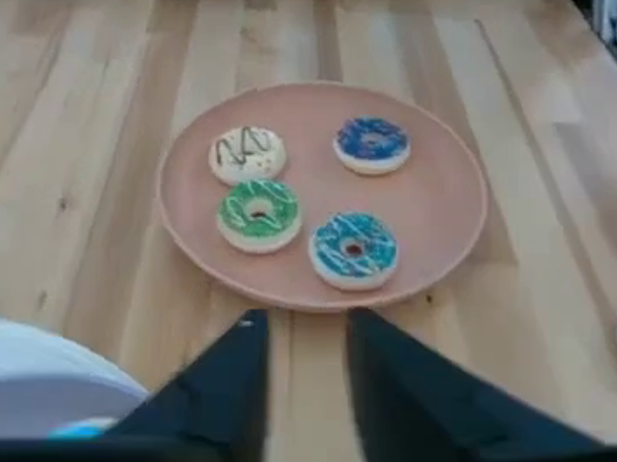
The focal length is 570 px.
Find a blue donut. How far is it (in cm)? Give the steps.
Location: (371, 139)
Endpoints: (336, 138), (407, 138)
Apparent size = 407 - 336 = 71 px
Real size ≈ 4.7 cm
Distance = focal length · real size / apparent size = 570 · 4.7 / 71 = 37.7 cm
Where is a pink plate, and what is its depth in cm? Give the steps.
Location: (428, 200)
Endpoints: (159, 198), (485, 198)
Apparent size = 485 - 159 = 326 px
Real size ≈ 19.2 cm
Distance = focal length · real size / apparent size = 570 · 19.2 / 326 = 33.6 cm
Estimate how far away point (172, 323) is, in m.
0.302
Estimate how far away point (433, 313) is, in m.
0.304
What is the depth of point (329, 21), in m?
0.520
